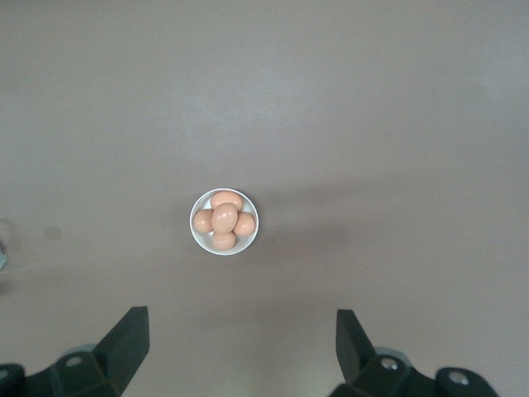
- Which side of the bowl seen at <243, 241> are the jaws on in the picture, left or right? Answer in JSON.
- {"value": "right"}
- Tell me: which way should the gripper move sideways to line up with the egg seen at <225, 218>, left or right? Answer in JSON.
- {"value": "left"}
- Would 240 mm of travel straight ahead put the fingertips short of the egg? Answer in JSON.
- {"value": true}
